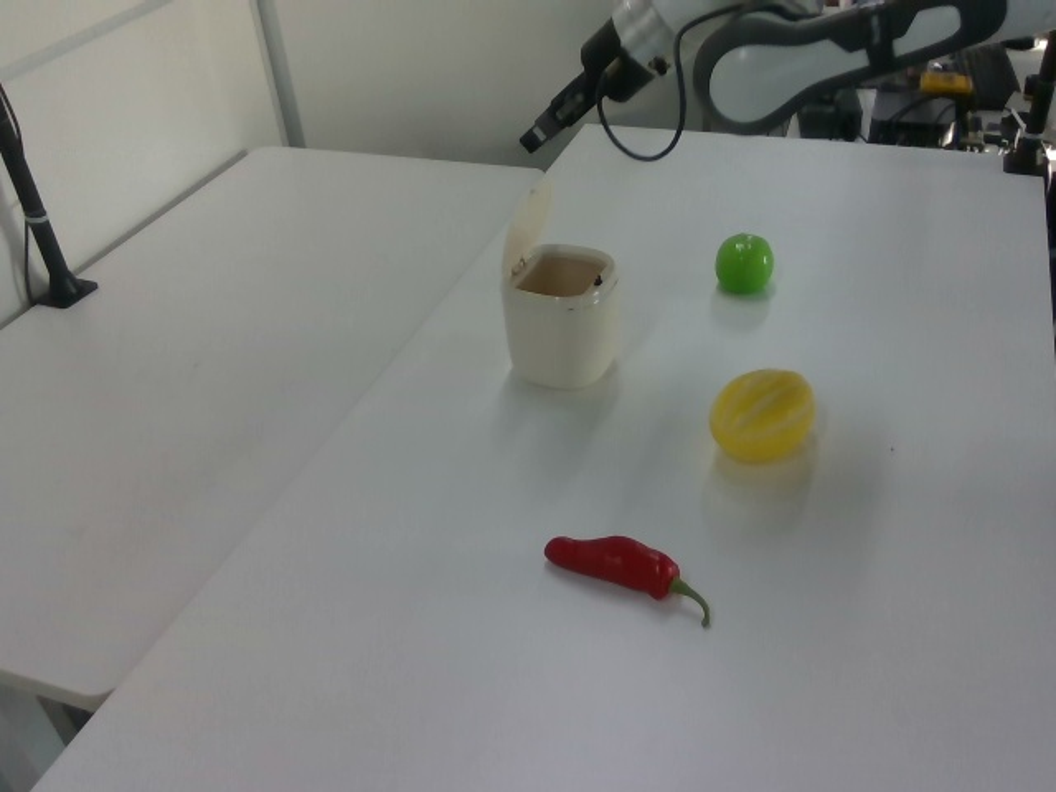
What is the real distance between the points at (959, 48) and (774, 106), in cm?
15.3
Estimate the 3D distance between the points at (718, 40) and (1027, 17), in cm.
25.0
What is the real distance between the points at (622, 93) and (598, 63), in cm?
4.0
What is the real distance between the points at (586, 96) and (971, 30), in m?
0.376
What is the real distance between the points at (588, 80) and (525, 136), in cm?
12.4
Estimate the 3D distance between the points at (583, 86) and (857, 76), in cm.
29.1
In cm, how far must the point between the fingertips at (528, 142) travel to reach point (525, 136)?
1.3
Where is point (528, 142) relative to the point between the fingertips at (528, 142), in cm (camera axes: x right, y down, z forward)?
0.0, 0.4, -1.6
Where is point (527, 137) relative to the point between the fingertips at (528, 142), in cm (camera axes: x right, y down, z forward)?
-0.2, -0.1, -1.9
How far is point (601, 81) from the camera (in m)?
1.030
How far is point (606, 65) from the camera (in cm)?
101.9
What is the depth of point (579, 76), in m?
1.084
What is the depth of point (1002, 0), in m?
0.810
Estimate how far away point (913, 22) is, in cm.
82.7
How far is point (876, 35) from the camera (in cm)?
83.9
